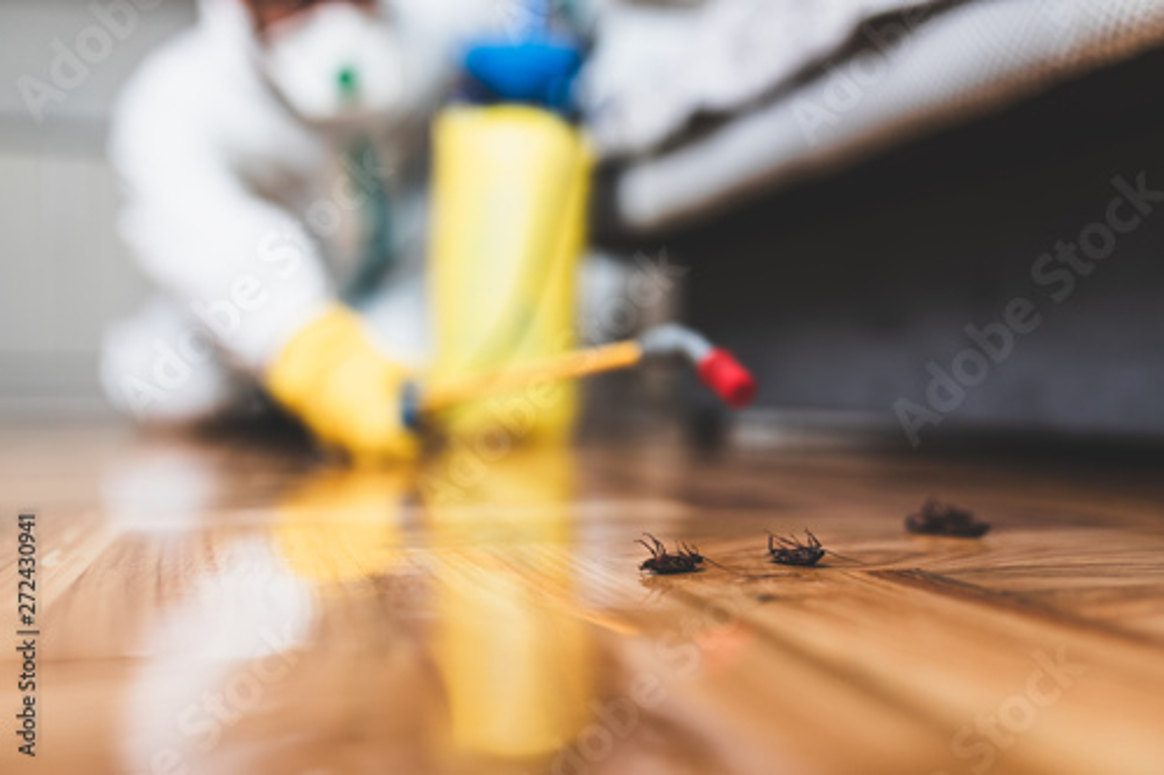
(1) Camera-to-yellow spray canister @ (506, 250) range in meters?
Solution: The depth is 2.13m.
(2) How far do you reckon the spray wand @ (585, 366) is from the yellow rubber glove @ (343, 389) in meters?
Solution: Around 0.26m, point to point.
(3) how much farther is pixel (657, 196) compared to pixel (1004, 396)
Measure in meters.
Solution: Looks like 0.34m.
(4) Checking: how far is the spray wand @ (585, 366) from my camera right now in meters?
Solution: Somewhere near 1.86m.
